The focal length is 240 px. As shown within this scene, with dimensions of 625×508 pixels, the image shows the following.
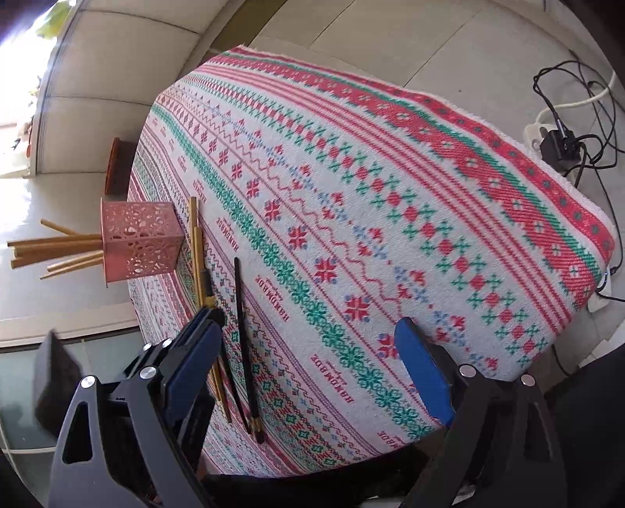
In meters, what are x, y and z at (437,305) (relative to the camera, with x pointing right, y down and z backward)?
(0.061, 0.022, -0.102)

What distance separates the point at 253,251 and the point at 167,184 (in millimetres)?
223

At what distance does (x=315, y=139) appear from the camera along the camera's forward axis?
136 mm

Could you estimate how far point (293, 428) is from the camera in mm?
171

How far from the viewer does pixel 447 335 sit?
0.325 ft

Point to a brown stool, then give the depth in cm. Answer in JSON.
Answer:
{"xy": [117, 164], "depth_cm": 68.5}

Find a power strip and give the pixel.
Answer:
[533,132]

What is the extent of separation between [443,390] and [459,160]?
9.9cm

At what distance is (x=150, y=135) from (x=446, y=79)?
54.8cm

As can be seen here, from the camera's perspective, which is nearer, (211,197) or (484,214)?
(484,214)

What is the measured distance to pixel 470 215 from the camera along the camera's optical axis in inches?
3.49

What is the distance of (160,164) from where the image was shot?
1.044ft

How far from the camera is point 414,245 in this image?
107mm

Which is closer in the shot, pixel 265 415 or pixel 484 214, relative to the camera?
pixel 484 214

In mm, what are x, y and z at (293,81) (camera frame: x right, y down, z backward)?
(-11, -133, -145)

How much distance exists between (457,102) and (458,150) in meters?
0.316

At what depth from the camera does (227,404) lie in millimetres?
239

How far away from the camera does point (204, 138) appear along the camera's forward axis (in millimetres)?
221

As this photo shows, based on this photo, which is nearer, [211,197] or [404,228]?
[404,228]
